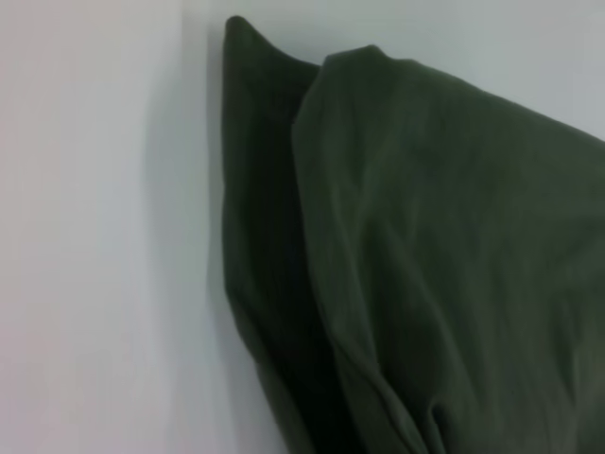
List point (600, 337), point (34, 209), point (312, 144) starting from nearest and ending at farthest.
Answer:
1. point (34, 209)
2. point (312, 144)
3. point (600, 337)

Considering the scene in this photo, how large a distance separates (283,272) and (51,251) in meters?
0.078

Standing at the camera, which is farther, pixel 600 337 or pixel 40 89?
pixel 600 337

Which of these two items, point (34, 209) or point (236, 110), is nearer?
point (34, 209)

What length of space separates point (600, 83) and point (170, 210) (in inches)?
12.13

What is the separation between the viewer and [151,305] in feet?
0.616

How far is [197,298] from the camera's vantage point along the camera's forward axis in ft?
0.644

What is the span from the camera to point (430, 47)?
29.3 centimetres

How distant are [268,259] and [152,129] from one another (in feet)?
0.203

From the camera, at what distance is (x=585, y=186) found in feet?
1.040

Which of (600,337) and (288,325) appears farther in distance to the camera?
(600,337)

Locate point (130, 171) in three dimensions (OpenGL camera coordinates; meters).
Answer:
(-0.056, 0.020, -0.195)

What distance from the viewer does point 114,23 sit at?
20.6 cm

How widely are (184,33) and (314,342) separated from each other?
0.414 feet

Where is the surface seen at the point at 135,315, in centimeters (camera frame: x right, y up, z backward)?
(-5.1, -2.7, -18.4)

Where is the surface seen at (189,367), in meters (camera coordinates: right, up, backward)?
(-0.035, -0.045, -0.189)

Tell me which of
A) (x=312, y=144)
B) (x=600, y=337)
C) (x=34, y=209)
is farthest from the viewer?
(x=600, y=337)

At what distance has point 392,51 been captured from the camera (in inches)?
10.95

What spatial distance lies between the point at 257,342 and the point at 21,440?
0.077 meters

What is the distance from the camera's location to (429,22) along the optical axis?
29.8 cm

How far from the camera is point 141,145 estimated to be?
20.0cm

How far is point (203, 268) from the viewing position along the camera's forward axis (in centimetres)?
20.0

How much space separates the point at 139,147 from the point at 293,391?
0.330 feet
